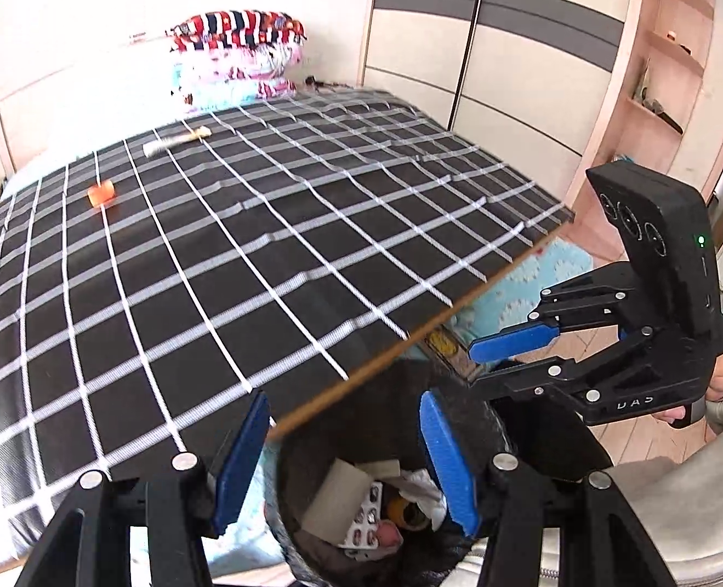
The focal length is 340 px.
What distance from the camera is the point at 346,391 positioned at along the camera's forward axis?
0.597ft

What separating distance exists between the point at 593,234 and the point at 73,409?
7.692 ft

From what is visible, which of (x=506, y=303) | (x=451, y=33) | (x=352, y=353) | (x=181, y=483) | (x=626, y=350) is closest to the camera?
(x=181, y=483)

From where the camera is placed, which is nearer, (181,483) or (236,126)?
(181,483)

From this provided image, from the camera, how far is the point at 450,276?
253 mm

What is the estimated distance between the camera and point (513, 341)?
0.624 ft

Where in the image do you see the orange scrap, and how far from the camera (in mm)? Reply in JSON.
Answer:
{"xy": [101, 194], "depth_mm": 265}

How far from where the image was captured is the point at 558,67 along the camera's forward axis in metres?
1.18

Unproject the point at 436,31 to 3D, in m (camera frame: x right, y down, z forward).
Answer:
(0.474, -1.599, 1.555)

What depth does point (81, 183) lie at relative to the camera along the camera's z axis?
0.952 feet

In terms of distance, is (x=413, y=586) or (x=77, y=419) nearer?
(x=77, y=419)

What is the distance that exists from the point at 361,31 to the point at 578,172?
172.5cm

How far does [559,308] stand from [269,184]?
272 mm

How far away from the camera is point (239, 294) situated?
21.3cm

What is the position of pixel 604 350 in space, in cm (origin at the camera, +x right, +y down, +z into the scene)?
(12.7, 2.7, 14.1)

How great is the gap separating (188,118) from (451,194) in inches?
16.11

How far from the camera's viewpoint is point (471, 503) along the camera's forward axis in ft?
0.21

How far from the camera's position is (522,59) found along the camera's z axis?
1299mm
